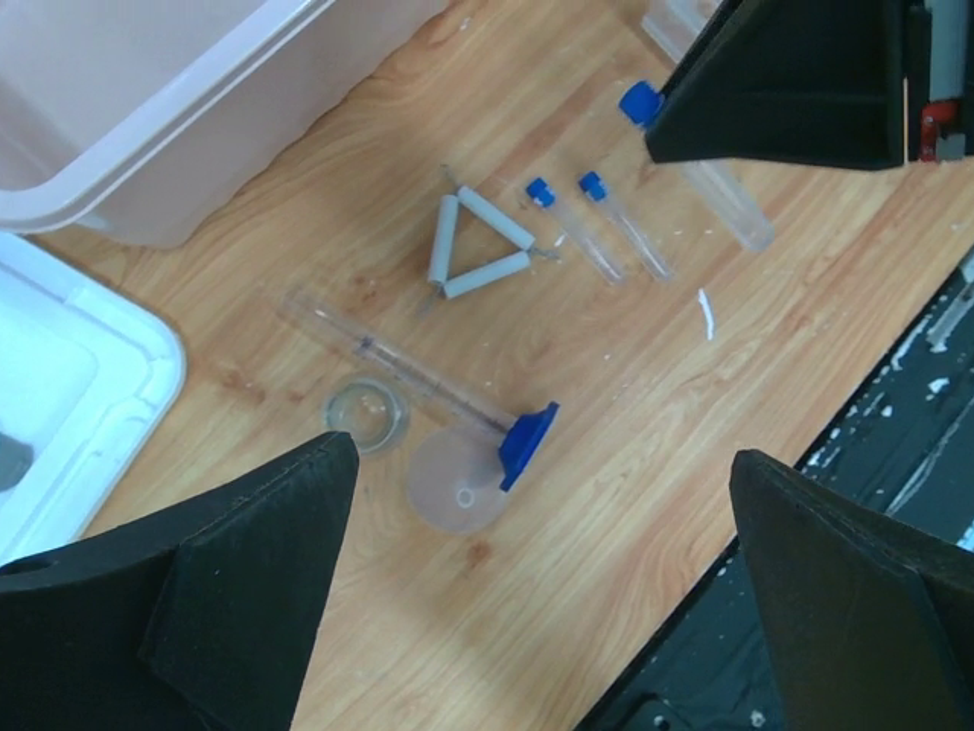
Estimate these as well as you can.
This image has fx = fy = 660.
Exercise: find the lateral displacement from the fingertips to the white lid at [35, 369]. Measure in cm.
28.0 to the left
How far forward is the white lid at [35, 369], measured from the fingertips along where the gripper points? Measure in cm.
14.3
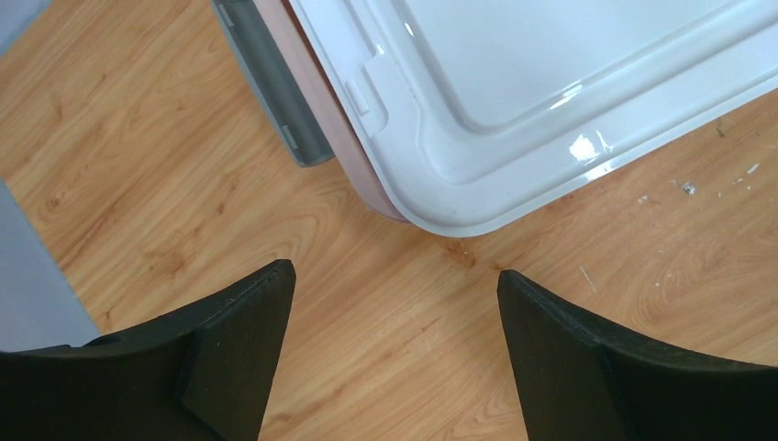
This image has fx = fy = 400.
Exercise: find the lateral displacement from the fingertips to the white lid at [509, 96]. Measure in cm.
4.4 to the right
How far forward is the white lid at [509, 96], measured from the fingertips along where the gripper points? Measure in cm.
5.5
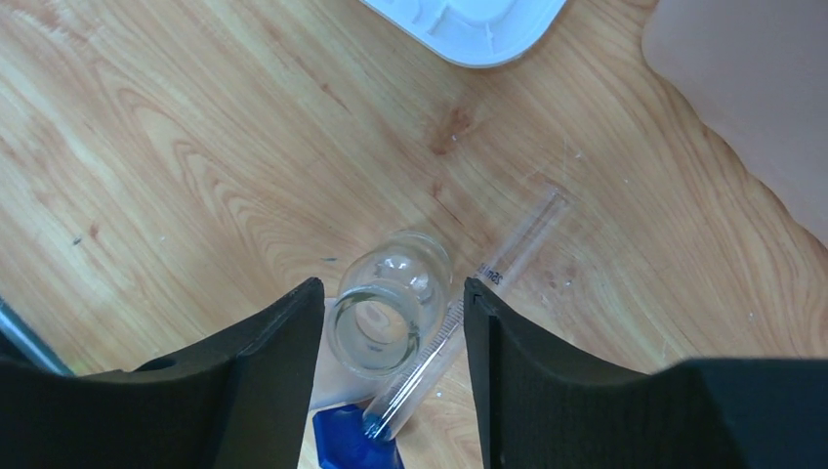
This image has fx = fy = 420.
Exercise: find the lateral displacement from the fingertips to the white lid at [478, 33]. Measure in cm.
3.7 to the right
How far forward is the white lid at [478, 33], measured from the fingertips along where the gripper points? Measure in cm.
10.9
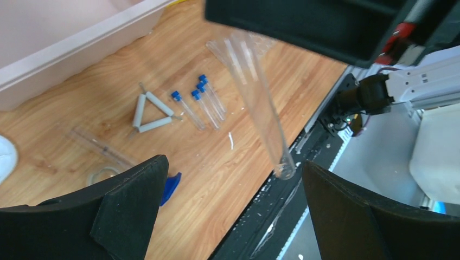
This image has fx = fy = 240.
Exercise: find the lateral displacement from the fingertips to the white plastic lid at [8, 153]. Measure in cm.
28.6 to the left
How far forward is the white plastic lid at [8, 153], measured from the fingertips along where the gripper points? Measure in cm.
8.1
